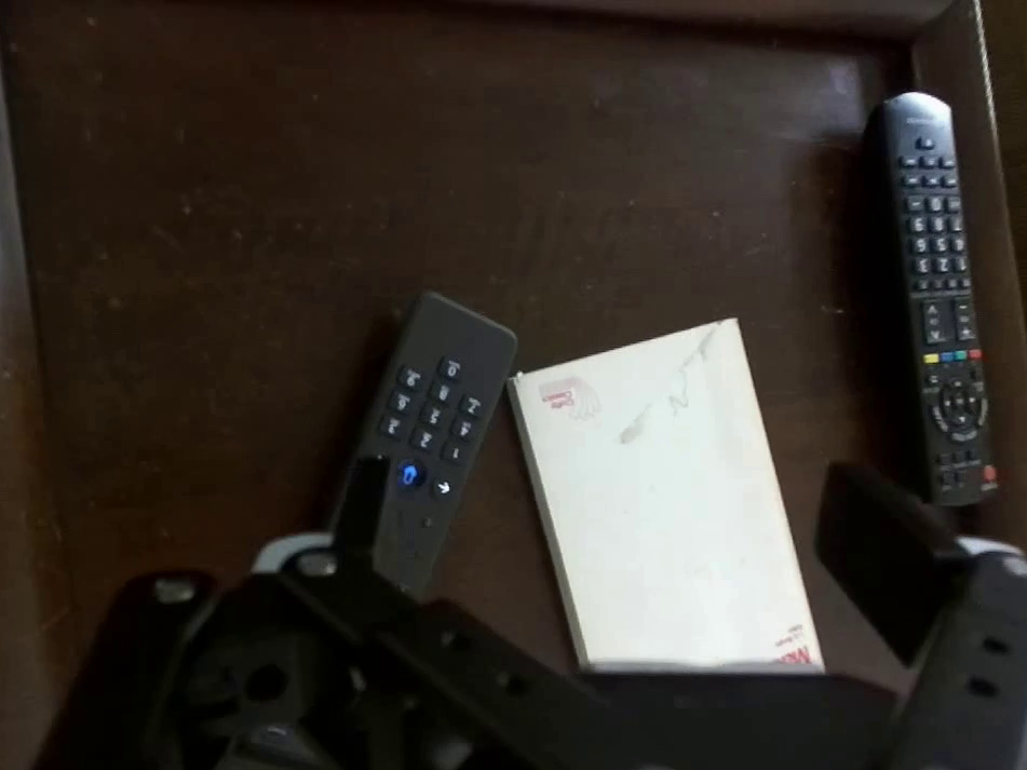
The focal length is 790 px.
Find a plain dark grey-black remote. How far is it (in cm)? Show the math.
Pixel: (442, 381)
Endpoints: (364, 421), (472, 462)
Size in the image = sqrt((472 - 364)^2 + (462 - 421)^2) = 116 px
Physical size ≈ 4.3 cm
Depth = focal length * physical size / size in the image = 790 * 4.3 / 116 = 29.3 cm
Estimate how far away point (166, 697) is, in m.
0.088
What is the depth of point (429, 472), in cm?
28.5
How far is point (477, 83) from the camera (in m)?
0.336
